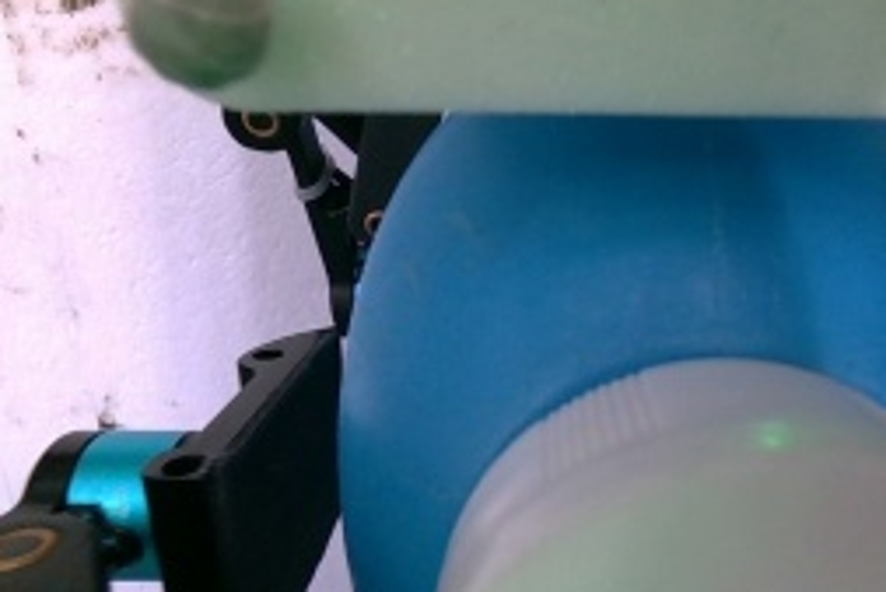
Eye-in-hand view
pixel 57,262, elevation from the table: 0.0 centimetres
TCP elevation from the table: 14.2 centimetres
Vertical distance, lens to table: 24.9 centimetres
